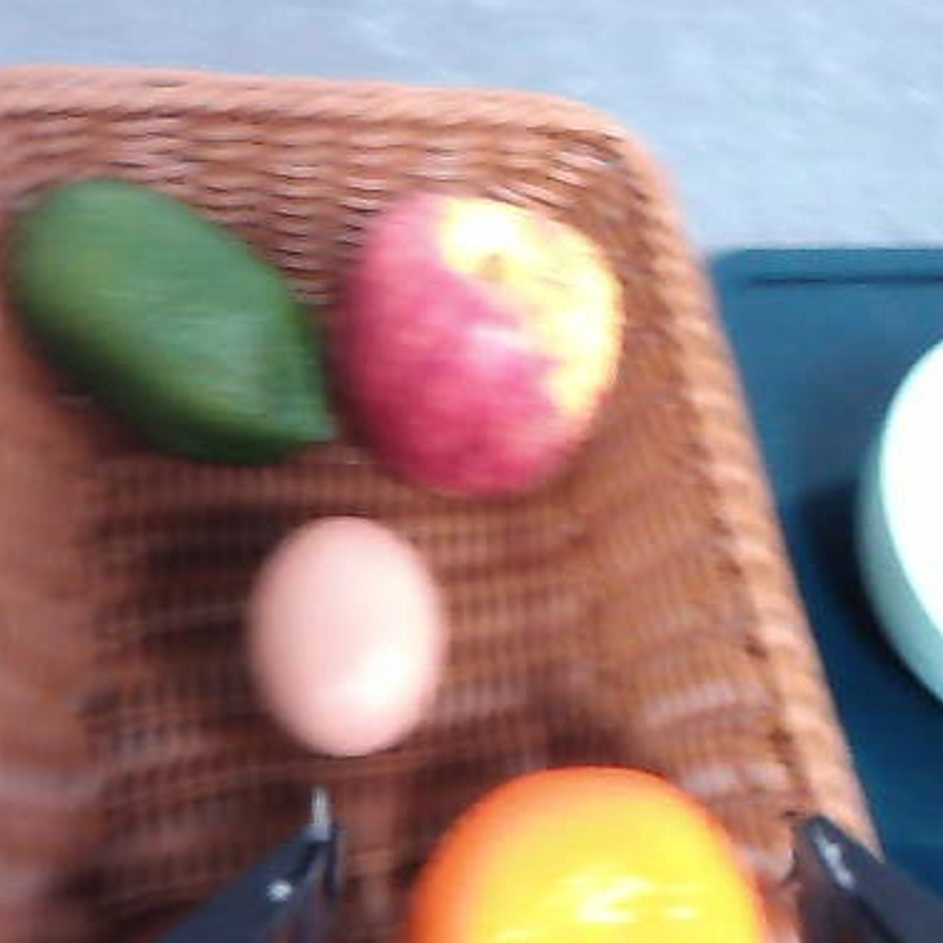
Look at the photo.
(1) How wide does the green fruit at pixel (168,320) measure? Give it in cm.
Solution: 5.1 centimeters, roughly.
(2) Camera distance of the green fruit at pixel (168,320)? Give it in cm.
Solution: Looks like 26.5 centimeters.
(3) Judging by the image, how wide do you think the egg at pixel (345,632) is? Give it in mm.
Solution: 46 millimeters
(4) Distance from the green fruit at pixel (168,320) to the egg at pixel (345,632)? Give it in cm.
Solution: The distance is about 8.4 centimeters.
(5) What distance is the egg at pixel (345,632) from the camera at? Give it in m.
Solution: Its depth is about 0.260 meters.
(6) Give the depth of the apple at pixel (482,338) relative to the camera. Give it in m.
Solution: Estimated at 0.266 meters.
